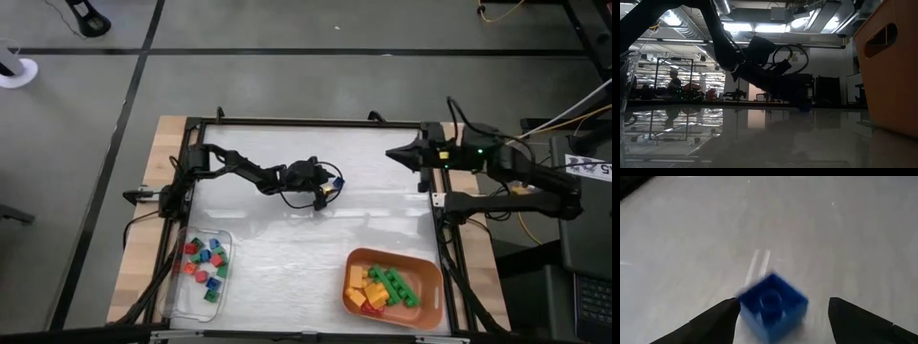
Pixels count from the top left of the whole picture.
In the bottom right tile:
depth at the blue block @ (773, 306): 12.4 cm.
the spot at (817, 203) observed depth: 24.6 cm.
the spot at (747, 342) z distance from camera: 12.6 cm.
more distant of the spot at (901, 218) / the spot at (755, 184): The spot at (755, 184).
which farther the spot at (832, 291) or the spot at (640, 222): The spot at (640, 222).
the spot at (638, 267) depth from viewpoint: 18.0 cm.
